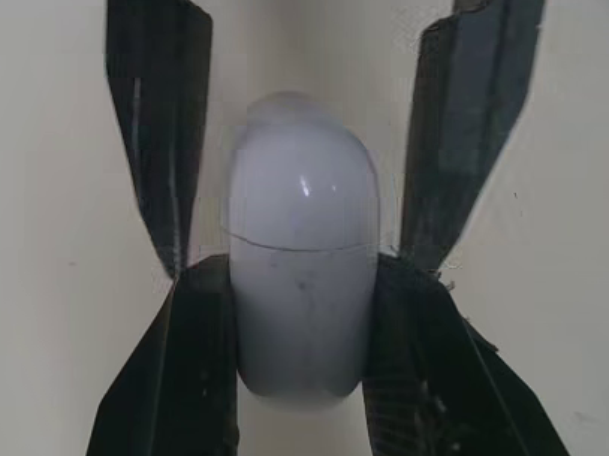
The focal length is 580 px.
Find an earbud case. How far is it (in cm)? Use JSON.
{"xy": [303, 223], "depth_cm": 7.3}
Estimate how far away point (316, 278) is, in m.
0.074
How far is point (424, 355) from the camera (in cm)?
6.6
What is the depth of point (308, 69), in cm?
20.5
